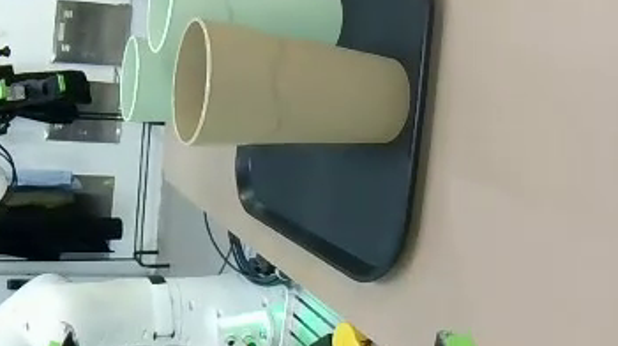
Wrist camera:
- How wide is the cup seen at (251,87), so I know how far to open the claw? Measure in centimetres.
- Roughly 6.9cm.
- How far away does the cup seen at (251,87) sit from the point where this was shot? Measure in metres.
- I'd say 0.397m.
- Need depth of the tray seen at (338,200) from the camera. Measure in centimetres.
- I'd estimate 55.0cm.
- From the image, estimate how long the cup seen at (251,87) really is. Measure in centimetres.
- It comes to about 16.9cm.
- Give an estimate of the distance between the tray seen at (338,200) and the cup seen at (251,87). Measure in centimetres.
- Just about 18.7cm.
